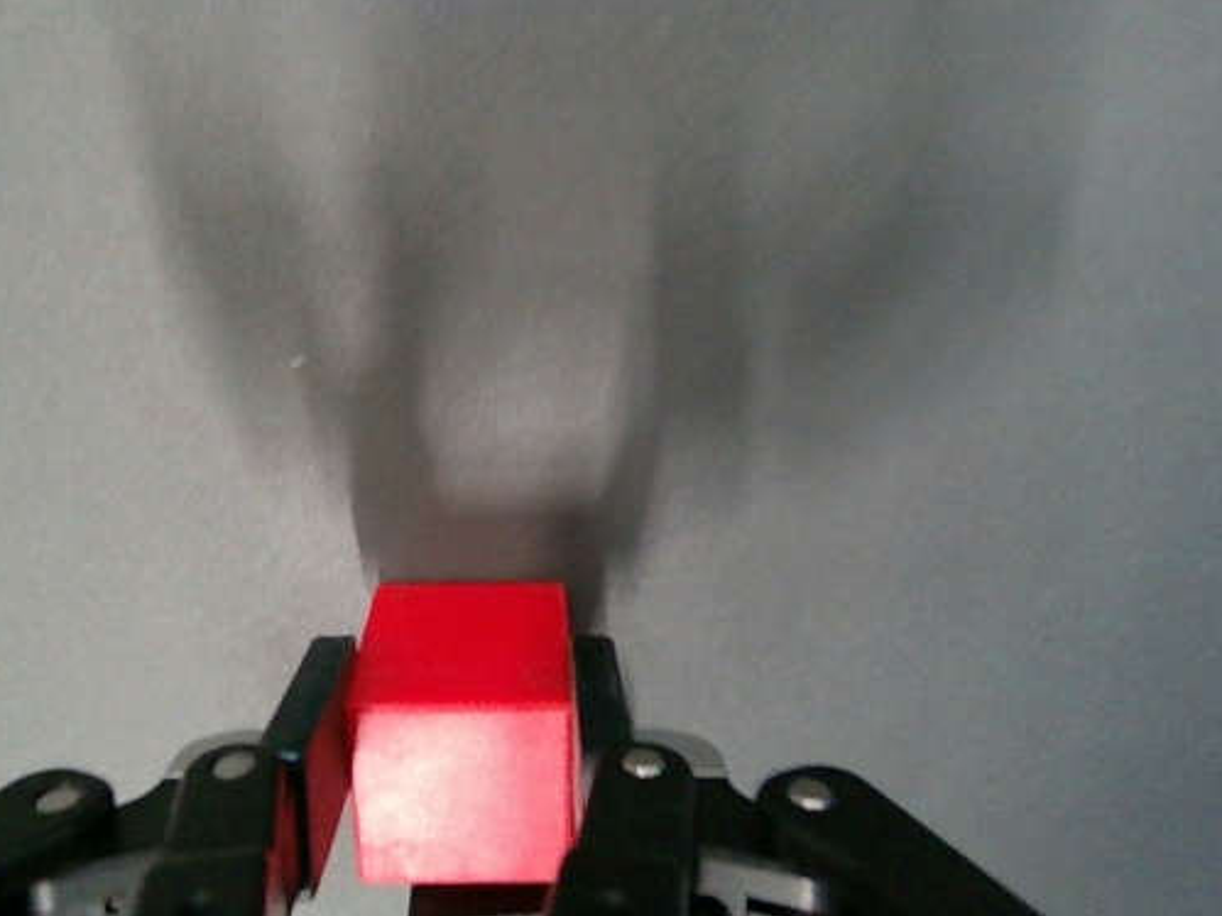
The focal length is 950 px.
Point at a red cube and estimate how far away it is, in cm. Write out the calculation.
Pixel: (461, 687)
Opposite edges: (465, 584), (465, 882)
Apparent size = 882 - 584 = 298 px
Real size ≈ 4.6 cm
Depth = focal length × real size / apparent size = 950 × 4.6 / 298 = 14.7 cm
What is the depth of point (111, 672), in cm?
17.6
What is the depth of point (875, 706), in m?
0.179
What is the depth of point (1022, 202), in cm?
14.2
